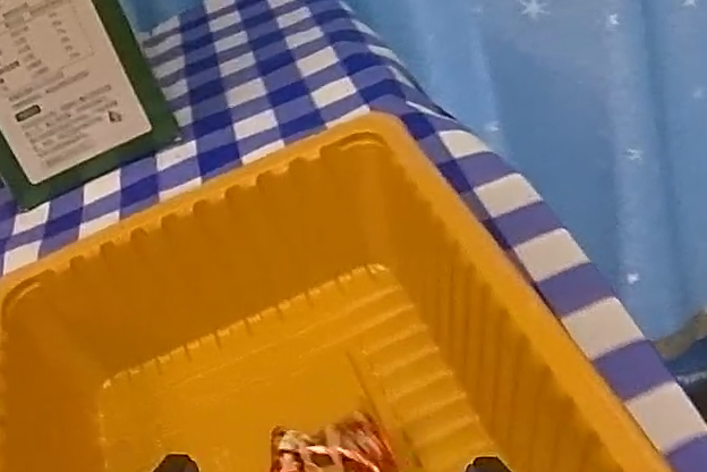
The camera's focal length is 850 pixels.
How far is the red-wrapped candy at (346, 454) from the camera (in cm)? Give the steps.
Physical size ≈ 4.8 cm
Endpoints: (269, 469), (390, 447)
Size in pixels = √((390 − 269)² + (469 − 447)²) = 123 px
Depth = focal length × physical size ÷ size in pixels = 850 × 4.8 ÷ 123 = 33.2 cm
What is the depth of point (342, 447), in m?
0.321
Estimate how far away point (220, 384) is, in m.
0.387
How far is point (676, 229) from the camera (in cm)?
105.5
